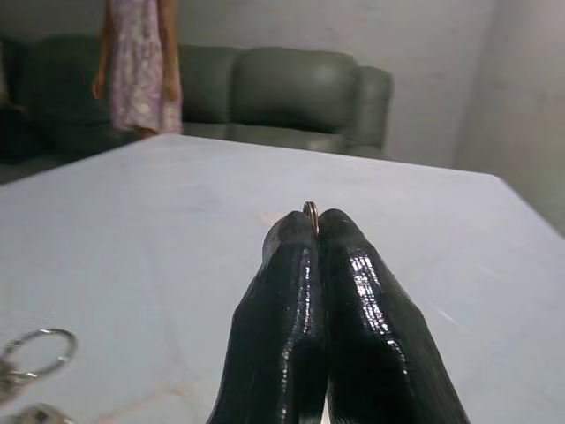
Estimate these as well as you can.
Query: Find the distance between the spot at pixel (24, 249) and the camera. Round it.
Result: approx. 34 cm
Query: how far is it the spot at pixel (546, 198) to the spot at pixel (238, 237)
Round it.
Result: approx. 89 cm
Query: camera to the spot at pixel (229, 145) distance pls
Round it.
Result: approx. 90 cm
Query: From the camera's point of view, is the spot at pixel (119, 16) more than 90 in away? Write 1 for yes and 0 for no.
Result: 0
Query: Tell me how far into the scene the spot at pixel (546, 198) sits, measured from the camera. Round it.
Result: approx. 90 cm
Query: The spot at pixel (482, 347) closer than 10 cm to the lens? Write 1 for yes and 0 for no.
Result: 0
